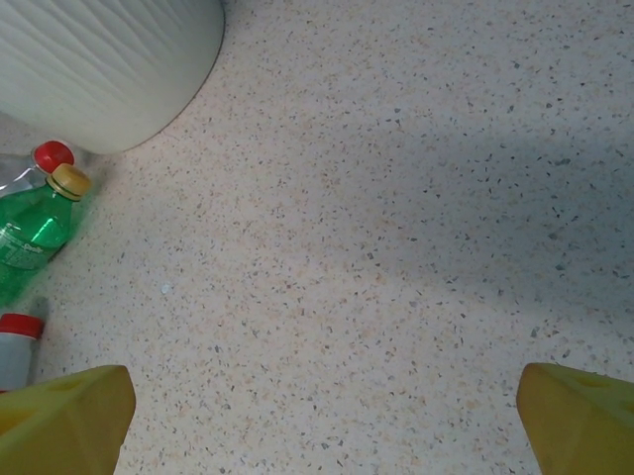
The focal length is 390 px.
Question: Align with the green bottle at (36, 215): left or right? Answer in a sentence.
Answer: To line up with the green bottle at (36, 215), the gripper must shift left.

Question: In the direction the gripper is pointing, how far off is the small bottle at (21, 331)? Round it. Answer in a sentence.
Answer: To be level with the small bottle at (21, 331), the gripper must still advance 0.19 metres.

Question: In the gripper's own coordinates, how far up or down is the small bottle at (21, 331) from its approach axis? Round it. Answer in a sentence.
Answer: The gripper's vertical error to the small bottle at (21, 331), expressed in its own frame, is 0.14 metres down.

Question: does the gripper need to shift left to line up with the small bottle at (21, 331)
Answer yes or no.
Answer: Yes

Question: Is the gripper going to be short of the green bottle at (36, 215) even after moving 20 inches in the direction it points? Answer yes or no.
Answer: No

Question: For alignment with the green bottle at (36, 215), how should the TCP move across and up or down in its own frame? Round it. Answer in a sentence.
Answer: Aligning the claw with the green bottle at (36, 215) in gripper coordinates takes 0.25 metres to the left and 0.06 metres down.

